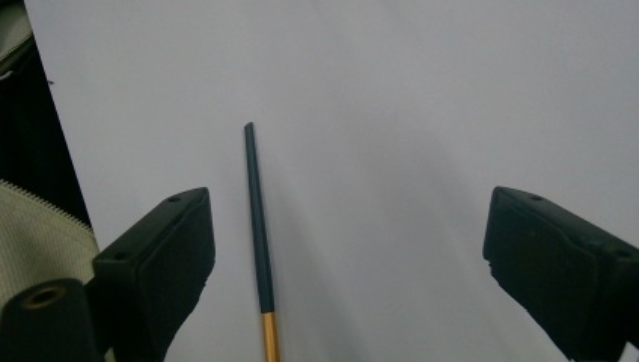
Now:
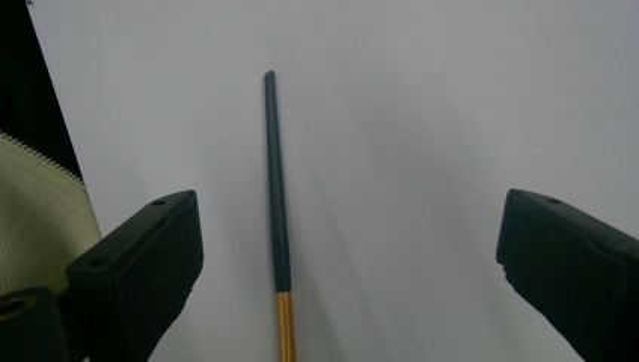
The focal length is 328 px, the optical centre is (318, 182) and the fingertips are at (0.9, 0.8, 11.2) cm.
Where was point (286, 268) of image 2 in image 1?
[269, 291]
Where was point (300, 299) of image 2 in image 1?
[283, 318]
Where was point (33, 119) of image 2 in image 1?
[49, 177]
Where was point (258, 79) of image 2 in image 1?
[239, 130]
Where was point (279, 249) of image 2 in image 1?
[262, 273]
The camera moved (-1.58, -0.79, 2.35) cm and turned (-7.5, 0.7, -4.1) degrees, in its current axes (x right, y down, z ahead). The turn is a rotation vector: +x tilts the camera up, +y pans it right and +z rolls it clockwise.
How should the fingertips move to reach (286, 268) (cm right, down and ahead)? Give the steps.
Match in image 1: (269, 291)
Lens distortion: small
Corrected for the turn = (269, 291) rotated by (7.5, -0.7, 4.1) degrees = (261, 242)
Shift in y = 242 - 268 = -26 px
Pixels from centre = 242 - 182 = 60 px
Depth = (focal length · move down - pixels from centre · move ahead) / shift = (328 · (-0.79) - 60 · 2.35) / (-26) = (-259.12 - 141) / (-26) = -400.12 / (-26) = 15.4 cm
Right of the camera = (x - centre x) · depth / focal length = (286 - 318) · 15.4 / 328 = -1.5 cm
Down from the camera = (y - centre y) · depth / focal length = (268 - 182) · 15.4 / 328 = 4.0 cm
From the fingertips = (right, down, depth) - fingertips = (-1.5, 4.0, 15.4) - (0.9, 0.8, 11.2) = (-2.4, 3.2, 4.2) cm
Would the fingertips close on that exact spot? no
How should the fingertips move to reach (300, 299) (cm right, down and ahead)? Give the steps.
Match in image 1: (283, 318)
Lens distortion: small
Corrected for the turn = (283, 318) rotated by (7.5, -0.7, 4.1) degrees = (273, 267)
Shift in y = 267 - 299 = -32 px
Pixels from centre = 267 - 182 = 85 px
Depth = (focal length · move down - pixels from centre · move ahead) / shift = (328 · (-0.79) - 85 · 2.35) / (-32) = (-259.12 - 199.75) / (-32) = -458.87 / (-32) = 14.3 cm
Right of the camera = (x - centre x) · depth / focal length = (300 - 318) · 14.3 / 328 = -0.8 cm
Down from the camera = (y - centre y) · depth / focal length = (299 - 182) · 14.3 / 328 = 5.1 cm
From the fingertips = (right, down, depth) - fingertips = (-0.8, 5.1, 14.3) - (0.9, 0.8, 11.2) = (-1.7, 4.3, 3.1) cm
Would the fingertips close on that exact spot? no
